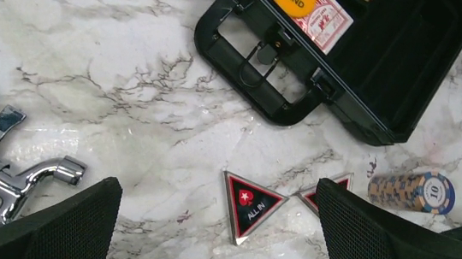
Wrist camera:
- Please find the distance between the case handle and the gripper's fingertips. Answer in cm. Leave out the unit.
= 19.7
